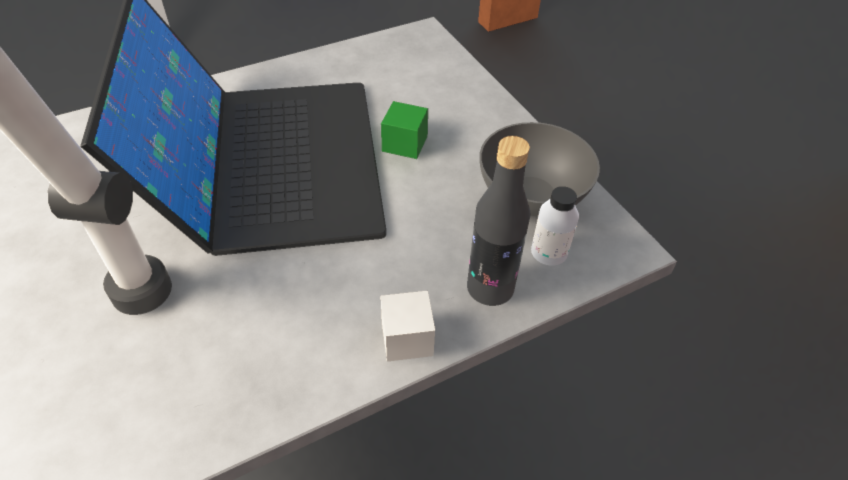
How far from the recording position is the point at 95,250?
0.830m

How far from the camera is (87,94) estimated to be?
206.0 cm

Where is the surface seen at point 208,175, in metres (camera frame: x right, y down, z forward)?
(-0.297, -0.089, 0.881)

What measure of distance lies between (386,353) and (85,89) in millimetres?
1827

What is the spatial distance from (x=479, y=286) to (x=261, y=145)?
1.341ft

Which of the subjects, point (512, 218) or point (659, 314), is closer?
point (512, 218)

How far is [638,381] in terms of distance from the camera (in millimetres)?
1428

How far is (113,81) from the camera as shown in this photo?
2.469 ft

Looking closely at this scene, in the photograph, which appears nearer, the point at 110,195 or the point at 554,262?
the point at 110,195

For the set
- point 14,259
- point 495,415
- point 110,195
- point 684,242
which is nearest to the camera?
point 110,195

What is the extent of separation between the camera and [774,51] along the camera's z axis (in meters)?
2.307

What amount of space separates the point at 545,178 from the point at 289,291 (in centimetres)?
39.9

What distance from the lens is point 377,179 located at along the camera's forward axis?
0.910 m

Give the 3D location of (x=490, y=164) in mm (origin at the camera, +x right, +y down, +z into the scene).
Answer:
(94, -107, 906)

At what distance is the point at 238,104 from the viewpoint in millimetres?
1013

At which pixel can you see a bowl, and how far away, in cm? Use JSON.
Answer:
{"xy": [545, 161], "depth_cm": 93.4}

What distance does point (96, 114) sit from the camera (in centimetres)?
70.0

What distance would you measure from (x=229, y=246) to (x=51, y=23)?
2028mm
